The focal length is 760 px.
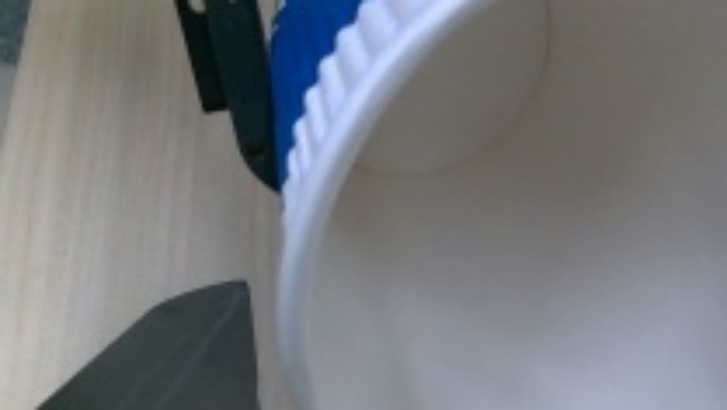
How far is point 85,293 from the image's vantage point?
8.87 inches

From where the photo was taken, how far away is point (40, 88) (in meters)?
0.270

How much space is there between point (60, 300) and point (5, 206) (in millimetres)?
40

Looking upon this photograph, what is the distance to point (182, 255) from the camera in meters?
0.227

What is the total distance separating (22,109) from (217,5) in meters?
0.154

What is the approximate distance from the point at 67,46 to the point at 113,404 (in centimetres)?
23.5

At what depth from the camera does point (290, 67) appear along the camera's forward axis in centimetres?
11.7

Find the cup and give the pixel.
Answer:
(586, 224)

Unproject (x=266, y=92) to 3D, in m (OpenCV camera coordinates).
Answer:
(-0.016, -0.019, 0.139)

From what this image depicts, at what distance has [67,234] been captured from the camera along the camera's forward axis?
23.7 centimetres

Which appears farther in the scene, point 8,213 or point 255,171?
point 8,213

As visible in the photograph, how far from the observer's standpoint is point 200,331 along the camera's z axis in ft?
0.263

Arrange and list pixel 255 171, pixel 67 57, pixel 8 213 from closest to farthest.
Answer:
pixel 255 171
pixel 8 213
pixel 67 57

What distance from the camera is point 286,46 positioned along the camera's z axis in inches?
4.89

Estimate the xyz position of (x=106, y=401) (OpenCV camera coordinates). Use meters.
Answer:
(-0.022, 0.017, 0.069)

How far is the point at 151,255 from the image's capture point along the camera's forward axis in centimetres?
22.8

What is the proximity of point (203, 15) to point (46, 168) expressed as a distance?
5.12 inches
